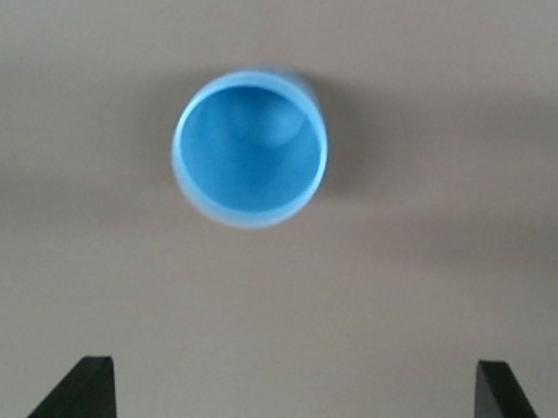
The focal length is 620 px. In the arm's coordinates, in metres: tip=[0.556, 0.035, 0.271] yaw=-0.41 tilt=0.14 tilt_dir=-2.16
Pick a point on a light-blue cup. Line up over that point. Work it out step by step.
Light-blue cup: pixel (251, 134)
Where the gripper would land: (331, 139)
Gap right in the image ≈ -0.053 m
Gap up in the image ≈ 0.005 m
Image right, in the arm's axes = (cos(yaw), sin(yaw)) = (cos(-0.41), sin(-0.41)) = (0.917, -0.399)
Image up, in the arm's axes = (-sin(yaw), cos(yaw)) = (0.399, 0.917)
Move = gap right × image right + gap up × image up = -0.053 × (0.917, -0.399) + 0.005 × (0.399, 0.917) = (-0.047, 0.026) m
Goal = tip + move = (0.556, 0.035) + (-0.047, 0.026) = (0.509, 0.061) m
Distance to move = √((-0.047)² + 0.026²) = 0.054 m
Lined up already (within 0.02 m)? 0.054 ≥ 0.02, so no
